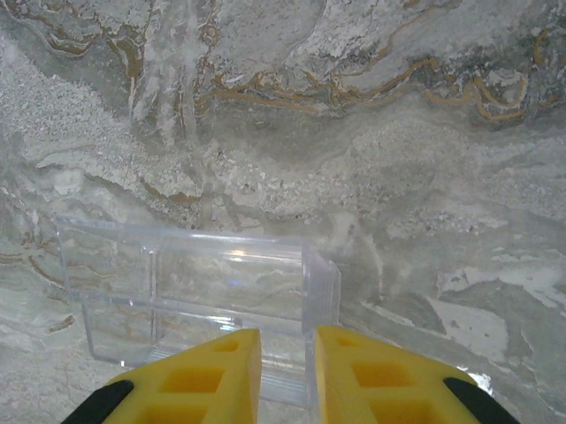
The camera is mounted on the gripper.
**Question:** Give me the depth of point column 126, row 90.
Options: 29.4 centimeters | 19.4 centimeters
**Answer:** 19.4 centimeters

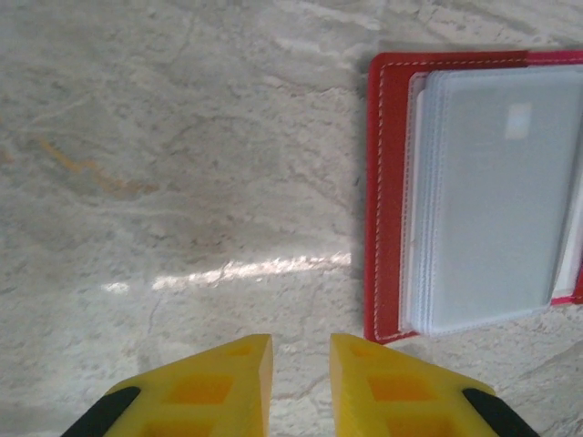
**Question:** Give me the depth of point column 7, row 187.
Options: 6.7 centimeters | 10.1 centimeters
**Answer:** 10.1 centimeters

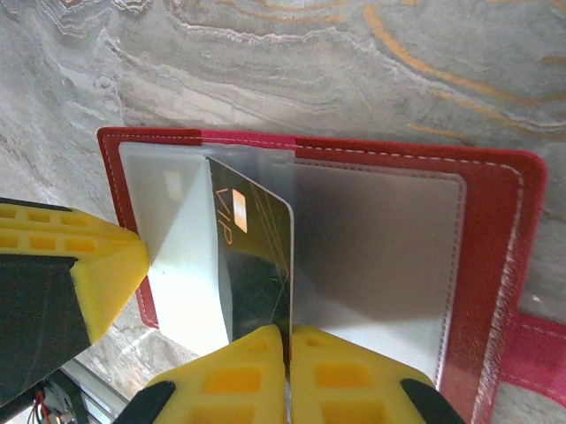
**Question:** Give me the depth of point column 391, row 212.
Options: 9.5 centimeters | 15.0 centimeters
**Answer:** 9.5 centimeters

